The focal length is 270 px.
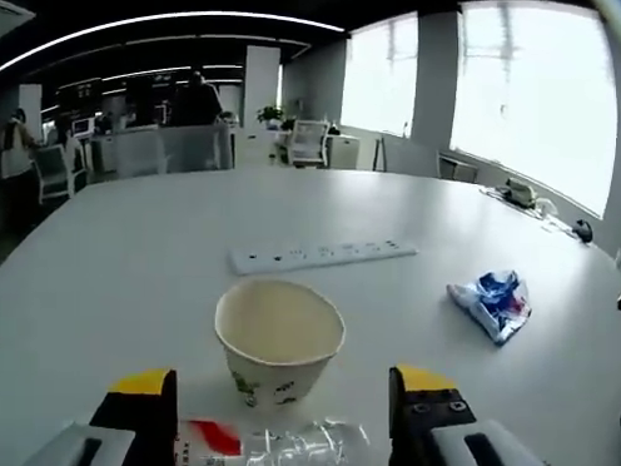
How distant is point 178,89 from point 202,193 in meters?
2.24

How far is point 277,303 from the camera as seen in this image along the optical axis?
6.42 inches

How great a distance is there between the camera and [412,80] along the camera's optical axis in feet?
8.98

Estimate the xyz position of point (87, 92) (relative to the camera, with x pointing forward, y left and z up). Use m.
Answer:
(1.955, 2.557, 1.788)

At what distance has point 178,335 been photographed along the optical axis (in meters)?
0.21

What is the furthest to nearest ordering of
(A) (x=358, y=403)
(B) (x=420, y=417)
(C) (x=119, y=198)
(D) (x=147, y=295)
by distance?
(C) (x=119, y=198) → (D) (x=147, y=295) → (A) (x=358, y=403) → (B) (x=420, y=417)

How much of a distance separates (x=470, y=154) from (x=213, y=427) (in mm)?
2818

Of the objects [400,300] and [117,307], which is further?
[400,300]

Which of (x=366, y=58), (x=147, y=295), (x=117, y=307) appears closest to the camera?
(x=117, y=307)

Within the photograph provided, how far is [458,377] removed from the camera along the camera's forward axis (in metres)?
0.19

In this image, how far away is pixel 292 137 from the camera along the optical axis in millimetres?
3067

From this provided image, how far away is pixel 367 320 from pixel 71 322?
12.55 inches

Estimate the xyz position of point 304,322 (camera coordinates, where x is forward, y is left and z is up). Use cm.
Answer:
(15.7, 0.3, -5.5)

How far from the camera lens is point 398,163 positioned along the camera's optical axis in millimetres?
1343

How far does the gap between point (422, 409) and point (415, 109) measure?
331.9 centimetres

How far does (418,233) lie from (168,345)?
46.6 cm

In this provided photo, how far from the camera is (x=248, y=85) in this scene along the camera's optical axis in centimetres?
483.2

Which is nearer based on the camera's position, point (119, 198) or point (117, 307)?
point (117, 307)

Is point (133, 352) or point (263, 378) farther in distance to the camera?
point (133, 352)

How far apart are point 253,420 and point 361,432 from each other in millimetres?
83

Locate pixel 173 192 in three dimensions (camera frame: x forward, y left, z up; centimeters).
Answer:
(57.9, 33.0, 10.5)

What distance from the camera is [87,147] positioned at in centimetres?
223.3

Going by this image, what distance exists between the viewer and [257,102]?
16.462 ft
